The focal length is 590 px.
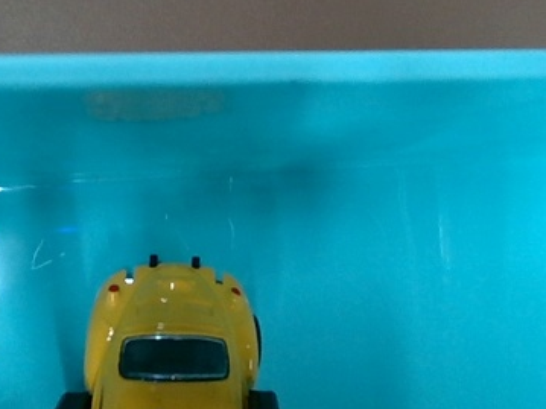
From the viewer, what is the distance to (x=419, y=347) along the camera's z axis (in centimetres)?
19.4

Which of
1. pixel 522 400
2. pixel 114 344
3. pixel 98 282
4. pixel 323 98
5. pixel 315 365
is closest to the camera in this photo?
pixel 323 98

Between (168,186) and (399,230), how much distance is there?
2.91 inches

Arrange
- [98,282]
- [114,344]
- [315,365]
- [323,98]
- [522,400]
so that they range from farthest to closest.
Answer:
[522,400] → [315,365] → [98,282] → [114,344] → [323,98]

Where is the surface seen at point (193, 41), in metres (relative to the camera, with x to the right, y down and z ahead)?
(-0.023, -0.048, 0.171)

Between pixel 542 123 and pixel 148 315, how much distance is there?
101 millimetres

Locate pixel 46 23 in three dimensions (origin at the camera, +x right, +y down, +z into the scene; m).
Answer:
(-0.064, -0.051, 0.159)

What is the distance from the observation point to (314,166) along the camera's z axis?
0.178 meters

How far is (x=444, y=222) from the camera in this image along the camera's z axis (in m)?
0.195

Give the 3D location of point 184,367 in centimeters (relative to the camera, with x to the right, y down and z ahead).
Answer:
(-2.1, 3.8, 13.7)

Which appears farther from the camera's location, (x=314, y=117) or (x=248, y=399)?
(x=248, y=399)

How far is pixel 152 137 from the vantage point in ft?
0.371

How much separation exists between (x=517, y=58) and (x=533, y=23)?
132 mm

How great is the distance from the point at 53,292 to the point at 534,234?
6.13 inches

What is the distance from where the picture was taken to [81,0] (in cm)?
16.2

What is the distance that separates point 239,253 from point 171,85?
10.1 cm

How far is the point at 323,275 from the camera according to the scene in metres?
0.182

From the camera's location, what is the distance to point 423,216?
0.633 ft

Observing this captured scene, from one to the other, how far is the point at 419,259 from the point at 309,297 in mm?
38

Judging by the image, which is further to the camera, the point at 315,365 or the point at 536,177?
the point at 536,177

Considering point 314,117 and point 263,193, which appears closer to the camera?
point 314,117

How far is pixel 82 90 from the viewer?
0.075 m

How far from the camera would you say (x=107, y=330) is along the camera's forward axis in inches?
5.61
